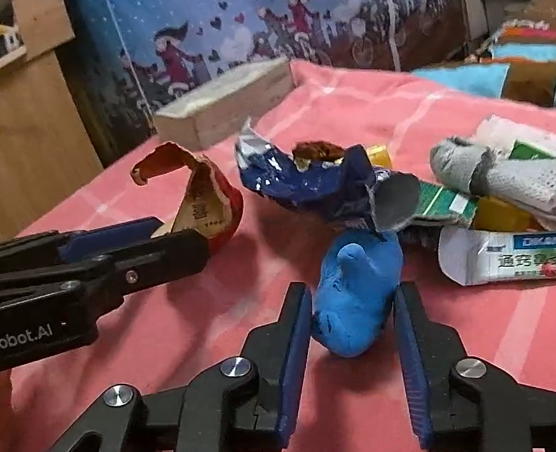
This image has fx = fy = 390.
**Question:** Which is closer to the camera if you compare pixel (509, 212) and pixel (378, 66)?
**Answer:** Pixel (509, 212).

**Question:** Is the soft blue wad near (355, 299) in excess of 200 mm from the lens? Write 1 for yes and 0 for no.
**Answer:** 0

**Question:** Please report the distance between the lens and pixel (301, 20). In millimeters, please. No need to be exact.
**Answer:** About 869 mm.

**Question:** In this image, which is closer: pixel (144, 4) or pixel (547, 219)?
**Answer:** Pixel (547, 219).

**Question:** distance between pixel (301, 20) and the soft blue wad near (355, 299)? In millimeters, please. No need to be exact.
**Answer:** About 921 mm.

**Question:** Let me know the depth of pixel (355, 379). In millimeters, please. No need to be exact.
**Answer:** About 117 mm.

